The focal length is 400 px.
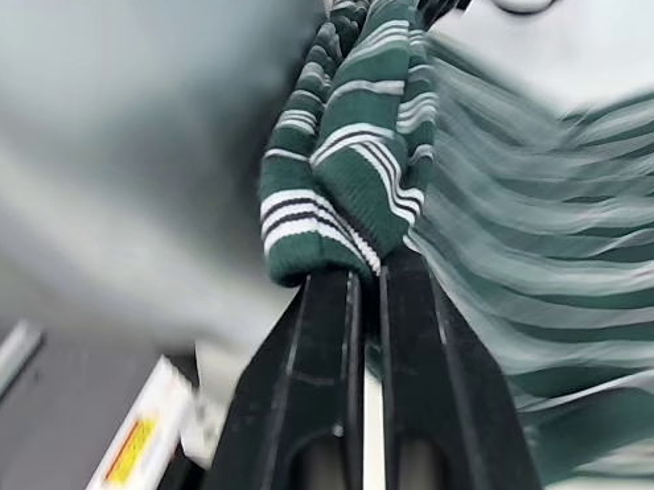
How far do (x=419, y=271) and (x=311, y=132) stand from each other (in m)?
0.056

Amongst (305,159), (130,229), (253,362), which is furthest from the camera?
(130,229)

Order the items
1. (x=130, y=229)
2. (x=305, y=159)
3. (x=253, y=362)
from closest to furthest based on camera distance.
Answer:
(x=253, y=362) < (x=305, y=159) < (x=130, y=229)

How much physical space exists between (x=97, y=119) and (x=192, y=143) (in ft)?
0.107

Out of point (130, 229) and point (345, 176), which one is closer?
point (345, 176)

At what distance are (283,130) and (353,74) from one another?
0.085 ft

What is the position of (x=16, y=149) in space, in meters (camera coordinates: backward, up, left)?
(-0.117, 0.026, 0.085)

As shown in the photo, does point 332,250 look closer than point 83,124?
Yes

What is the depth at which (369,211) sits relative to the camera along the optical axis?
83 mm

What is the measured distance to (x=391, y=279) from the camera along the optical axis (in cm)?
7.2

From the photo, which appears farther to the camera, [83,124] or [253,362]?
[83,124]

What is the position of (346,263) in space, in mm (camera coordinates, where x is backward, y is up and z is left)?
(-77, -4, -4)

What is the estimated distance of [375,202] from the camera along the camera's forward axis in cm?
8.4

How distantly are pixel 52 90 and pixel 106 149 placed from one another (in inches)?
0.84

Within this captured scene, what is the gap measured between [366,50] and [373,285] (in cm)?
8.5

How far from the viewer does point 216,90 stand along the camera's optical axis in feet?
0.528

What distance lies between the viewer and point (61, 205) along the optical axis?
0.131 m

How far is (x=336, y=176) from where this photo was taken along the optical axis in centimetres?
8.5

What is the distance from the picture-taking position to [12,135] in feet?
0.376

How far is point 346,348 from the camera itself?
0.063 meters

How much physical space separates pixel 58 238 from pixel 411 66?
0.418 feet

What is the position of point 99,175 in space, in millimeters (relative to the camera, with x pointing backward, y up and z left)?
(-133, 22, 72)

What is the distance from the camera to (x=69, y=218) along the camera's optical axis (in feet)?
0.443
